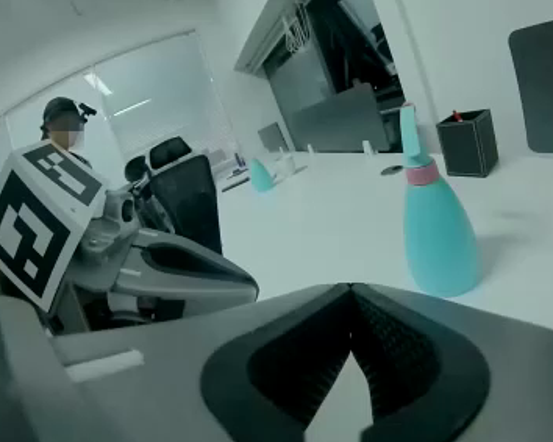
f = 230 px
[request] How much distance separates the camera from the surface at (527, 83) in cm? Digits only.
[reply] 19.4
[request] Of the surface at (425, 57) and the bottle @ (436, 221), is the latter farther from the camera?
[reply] Nope
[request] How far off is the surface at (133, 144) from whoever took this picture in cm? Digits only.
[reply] 219.4
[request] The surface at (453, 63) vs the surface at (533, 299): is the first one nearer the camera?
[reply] Nope
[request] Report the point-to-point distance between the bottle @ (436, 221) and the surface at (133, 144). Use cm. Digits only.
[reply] 263.2
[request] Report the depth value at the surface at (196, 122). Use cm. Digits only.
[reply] 228.5
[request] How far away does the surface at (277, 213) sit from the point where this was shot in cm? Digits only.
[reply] 69.6
